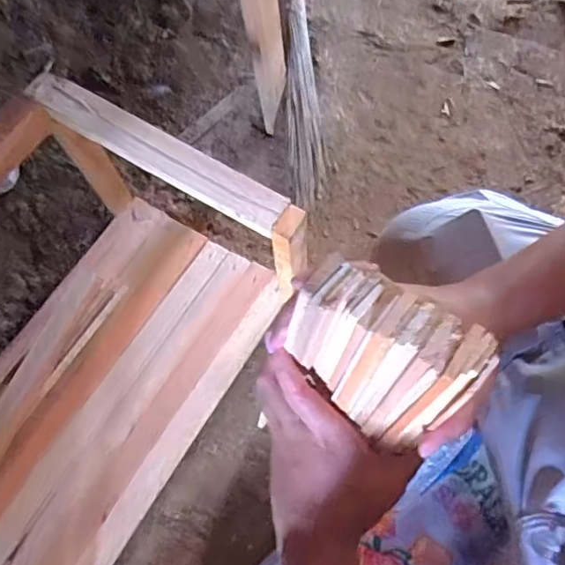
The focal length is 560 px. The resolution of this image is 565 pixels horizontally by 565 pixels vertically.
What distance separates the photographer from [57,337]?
78.5 cm

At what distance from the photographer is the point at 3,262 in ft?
2.975

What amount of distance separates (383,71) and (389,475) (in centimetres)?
77.7

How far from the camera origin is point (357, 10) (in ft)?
3.436

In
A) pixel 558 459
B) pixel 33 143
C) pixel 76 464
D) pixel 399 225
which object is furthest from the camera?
pixel 33 143

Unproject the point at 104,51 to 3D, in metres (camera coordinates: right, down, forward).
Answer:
(-0.309, -0.407, 1.028)

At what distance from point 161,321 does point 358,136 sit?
1.465ft

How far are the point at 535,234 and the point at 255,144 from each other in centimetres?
55.2

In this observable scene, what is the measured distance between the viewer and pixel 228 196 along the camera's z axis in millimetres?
587

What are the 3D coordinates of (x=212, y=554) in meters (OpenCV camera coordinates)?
(-0.088, 0.354, 0.736)

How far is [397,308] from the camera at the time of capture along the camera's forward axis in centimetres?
30.9

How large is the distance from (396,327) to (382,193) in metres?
0.636

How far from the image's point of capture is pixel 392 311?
1.009 ft

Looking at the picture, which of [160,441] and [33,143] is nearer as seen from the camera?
[160,441]

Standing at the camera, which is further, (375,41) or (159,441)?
(375,41)

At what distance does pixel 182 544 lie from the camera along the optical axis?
74.0cm

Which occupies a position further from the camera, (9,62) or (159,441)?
(9,62)

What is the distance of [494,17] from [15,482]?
108.9cm

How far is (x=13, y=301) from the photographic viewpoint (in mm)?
874

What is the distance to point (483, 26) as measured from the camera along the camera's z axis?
101.9 centimetres

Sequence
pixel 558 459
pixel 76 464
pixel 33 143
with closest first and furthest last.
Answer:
1. pixel 558 459
2. pixel 76 464
3. pixel 33 143

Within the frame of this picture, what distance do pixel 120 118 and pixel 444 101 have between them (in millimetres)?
593

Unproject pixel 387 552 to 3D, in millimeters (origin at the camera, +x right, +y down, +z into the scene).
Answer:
(126, 323, 657)
